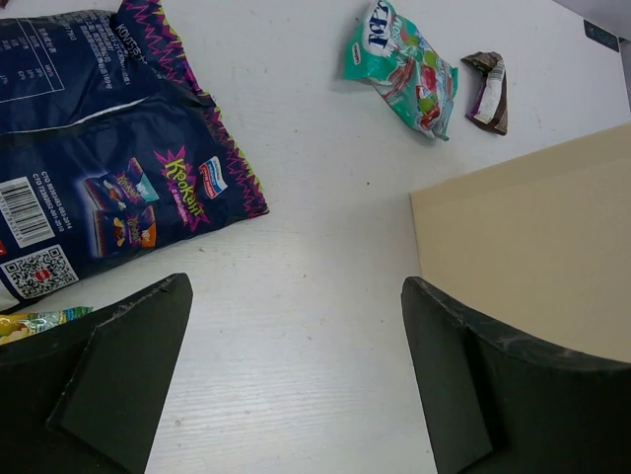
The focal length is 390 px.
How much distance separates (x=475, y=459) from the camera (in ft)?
0.276

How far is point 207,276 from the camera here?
31.4cm

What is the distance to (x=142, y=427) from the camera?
0.110 metres

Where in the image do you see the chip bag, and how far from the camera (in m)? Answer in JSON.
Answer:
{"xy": [100, 177], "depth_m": 0.245}

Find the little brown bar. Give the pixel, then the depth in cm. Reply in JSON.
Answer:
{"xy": [488, 90], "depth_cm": 47.3}

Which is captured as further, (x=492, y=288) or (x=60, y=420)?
(x=492, y=288)

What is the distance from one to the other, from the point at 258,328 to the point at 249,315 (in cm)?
1.3

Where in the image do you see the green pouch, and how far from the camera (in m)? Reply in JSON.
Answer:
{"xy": [31, 322], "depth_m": 0.234}

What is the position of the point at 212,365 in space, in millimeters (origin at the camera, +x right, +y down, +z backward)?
(-75, 99, -305)

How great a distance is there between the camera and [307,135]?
1.235ft

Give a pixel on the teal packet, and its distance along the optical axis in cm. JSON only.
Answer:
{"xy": [403, 64], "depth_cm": 39.4}

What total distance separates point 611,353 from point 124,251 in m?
0.337

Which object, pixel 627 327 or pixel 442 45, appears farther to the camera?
pixel 442 45

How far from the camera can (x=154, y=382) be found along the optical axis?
118 millimetres

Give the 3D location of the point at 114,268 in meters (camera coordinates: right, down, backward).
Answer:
(-0.142, 0.020, -0.284)

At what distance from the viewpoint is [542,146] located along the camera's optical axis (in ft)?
1.811

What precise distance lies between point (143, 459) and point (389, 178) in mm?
357

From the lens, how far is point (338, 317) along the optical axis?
362 millimetres

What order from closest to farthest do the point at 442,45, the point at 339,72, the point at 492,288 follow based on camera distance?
the point at 492,288 < the point at 339,72 < the point at 442,45

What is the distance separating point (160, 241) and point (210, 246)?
52 millimetres

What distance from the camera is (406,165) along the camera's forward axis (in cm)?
42.8
